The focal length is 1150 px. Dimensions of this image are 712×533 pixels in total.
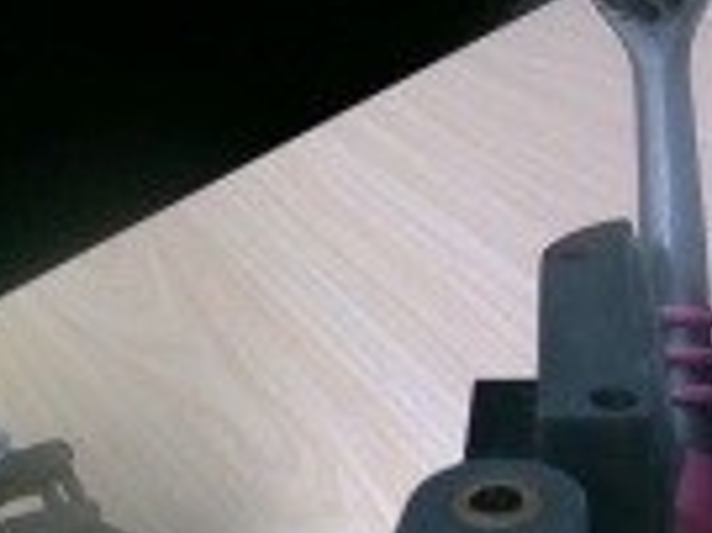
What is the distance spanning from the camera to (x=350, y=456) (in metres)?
0.444

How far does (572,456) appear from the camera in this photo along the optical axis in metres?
0.077

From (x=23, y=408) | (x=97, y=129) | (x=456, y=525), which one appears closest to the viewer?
(x=456, y=525)

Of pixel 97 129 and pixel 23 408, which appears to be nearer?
pixel 23 408

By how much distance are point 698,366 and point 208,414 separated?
403 millimetres

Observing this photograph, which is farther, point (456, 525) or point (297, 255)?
point (297, 255)

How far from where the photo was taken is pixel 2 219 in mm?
1218

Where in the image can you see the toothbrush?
(661,124)

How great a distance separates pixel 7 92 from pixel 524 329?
823mm

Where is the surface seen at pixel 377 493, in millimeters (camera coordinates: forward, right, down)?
(425, 9, 82)

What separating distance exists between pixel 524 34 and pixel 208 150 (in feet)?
2.205

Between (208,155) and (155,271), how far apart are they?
725mm

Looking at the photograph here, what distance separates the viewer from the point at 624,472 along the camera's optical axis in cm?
7.7

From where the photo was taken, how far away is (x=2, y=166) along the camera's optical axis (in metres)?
1.196

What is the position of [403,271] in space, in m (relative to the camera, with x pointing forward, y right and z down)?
(0.523, 0.023, 0.002)

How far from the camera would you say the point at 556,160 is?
556 mm

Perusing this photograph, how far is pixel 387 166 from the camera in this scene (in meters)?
0.597

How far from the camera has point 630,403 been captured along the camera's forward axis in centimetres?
7.8
